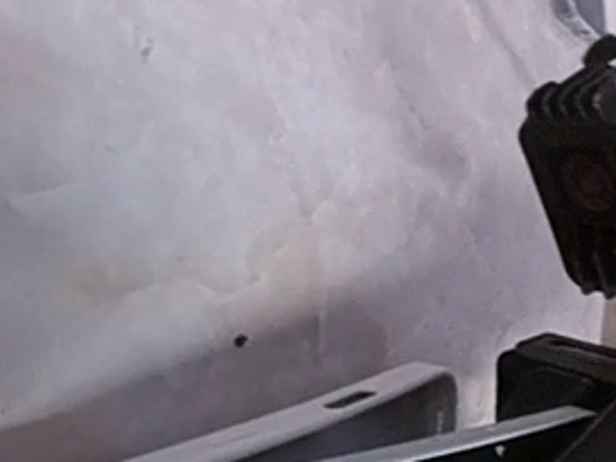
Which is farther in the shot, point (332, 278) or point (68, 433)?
point (332, 278)

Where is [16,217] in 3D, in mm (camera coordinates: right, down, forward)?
(-49, -3, 128)

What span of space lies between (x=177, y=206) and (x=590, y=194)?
0.311 feet

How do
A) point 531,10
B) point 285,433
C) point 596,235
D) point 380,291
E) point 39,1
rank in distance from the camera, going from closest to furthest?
point 39,1
point 285,433
point 596,235
point 380,291
point 531,10

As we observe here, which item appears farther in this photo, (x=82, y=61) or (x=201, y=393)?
(x=201, y=393)

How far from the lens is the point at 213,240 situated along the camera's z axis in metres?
0.168

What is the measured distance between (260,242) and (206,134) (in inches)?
1.14

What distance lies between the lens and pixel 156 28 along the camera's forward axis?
6.11 inches

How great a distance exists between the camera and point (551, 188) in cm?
19.0

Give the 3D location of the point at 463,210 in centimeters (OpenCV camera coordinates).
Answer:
(5.4, -0.7, 27.3)

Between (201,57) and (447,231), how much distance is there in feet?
0.403

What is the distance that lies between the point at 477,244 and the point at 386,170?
0.068 m

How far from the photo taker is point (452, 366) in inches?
10.44

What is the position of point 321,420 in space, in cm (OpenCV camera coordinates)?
(0.3, 4.1, 16.9)

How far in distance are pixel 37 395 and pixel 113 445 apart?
2.1 cm

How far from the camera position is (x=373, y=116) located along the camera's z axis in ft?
0.734

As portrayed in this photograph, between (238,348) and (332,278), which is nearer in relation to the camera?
(238,348)

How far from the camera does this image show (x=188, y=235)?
16.2 cm

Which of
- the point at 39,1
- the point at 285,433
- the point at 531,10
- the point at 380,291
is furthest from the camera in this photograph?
the point at 531,10

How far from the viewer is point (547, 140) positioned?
0.598 ft

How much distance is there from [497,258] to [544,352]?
79 millimetres

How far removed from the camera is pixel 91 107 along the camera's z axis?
0.464 ft

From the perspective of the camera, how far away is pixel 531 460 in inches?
6.80
